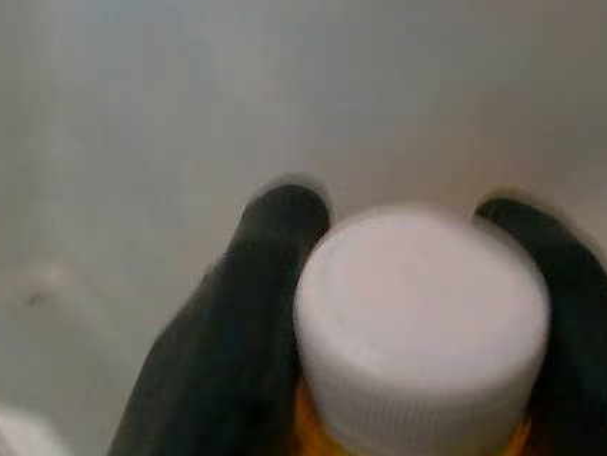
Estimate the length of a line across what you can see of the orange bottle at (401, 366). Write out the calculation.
True size ≈ 2.5 cm
Opposite edges: (302, 365), (541, 368)
Apparent size = sqrt((541 - 302)^2 + (368 - 365)^2) = 239 px
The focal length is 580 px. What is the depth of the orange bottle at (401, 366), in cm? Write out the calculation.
Depth = focal length * true size / apparent size = 580 * 2.5 / 239 = 6.1 cm
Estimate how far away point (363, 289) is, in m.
0.064
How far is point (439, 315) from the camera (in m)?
0.061
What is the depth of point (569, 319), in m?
0.063
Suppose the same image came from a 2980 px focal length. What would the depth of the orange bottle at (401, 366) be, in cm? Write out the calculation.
Depth = focal length * true size / apparent size = 2980 * 2.5 / 239 = 31.2 cm
